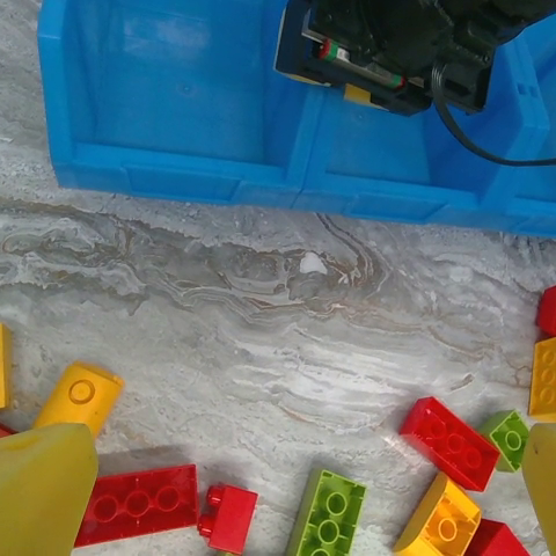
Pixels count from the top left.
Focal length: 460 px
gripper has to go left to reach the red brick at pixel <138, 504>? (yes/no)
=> yes
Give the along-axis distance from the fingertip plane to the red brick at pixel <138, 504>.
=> approx. 3.9 in
